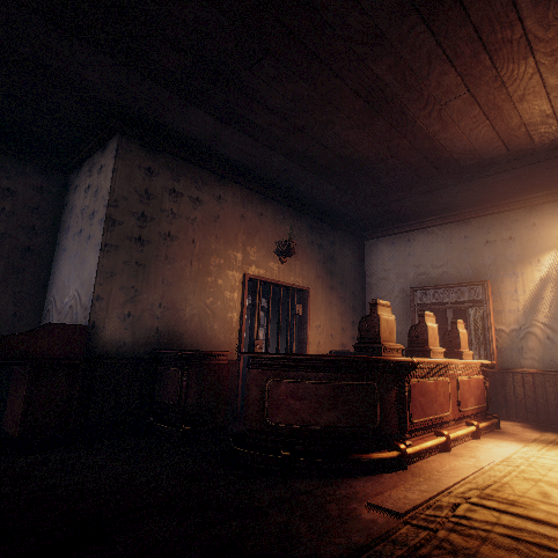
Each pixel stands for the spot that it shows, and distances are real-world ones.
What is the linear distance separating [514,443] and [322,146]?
465cm

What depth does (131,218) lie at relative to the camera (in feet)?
16.1

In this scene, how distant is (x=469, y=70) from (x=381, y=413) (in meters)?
3.62

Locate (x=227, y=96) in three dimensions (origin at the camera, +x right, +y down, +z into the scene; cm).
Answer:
(-61, -219, 439)

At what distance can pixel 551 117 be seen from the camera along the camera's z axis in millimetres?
4384

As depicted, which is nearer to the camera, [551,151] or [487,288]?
[551,151]

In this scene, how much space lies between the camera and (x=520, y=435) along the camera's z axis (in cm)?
504

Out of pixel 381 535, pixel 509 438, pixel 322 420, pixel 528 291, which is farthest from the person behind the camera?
pixel 528 291

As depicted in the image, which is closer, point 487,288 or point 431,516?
point 431,516

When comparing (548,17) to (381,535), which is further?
(548,17)

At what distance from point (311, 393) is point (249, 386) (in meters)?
0.65

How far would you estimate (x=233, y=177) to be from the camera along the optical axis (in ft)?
20.0

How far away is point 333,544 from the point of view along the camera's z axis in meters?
2.03

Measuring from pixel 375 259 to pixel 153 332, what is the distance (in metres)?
5.56

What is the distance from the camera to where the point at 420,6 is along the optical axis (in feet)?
10.1

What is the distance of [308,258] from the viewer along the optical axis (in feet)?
24.3

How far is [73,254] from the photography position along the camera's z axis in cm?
532

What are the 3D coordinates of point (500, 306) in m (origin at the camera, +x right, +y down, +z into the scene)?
(4.08, 0.49, 6.65)

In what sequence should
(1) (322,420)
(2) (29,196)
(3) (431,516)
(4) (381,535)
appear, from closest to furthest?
1. (4) (381,535)
2. (3) (431,516)
3. (1) (322,420)
4. (2) (29,196)

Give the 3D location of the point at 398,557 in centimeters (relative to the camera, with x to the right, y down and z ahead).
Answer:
(60, 137, 185)

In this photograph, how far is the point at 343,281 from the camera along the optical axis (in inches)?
321

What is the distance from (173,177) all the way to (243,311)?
90.7 inches

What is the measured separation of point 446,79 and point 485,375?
4167 millimetres
